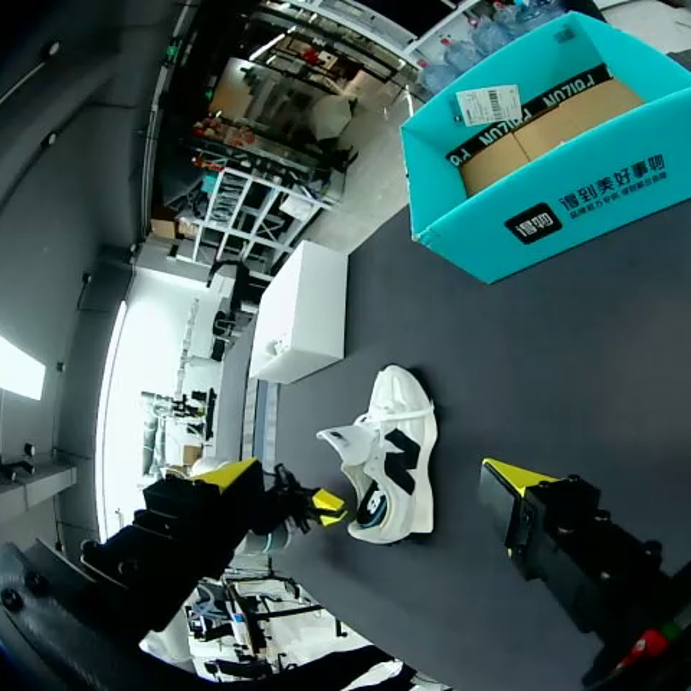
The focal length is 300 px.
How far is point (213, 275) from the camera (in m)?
3.398
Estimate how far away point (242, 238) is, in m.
3.979
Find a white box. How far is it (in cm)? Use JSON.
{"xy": [301, 308], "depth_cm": 68.5}
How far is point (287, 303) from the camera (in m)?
0.742
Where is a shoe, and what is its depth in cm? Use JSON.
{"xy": [385, 449], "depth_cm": 42.4}
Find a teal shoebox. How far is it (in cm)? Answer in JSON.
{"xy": [534, 205], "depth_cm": 25.8}
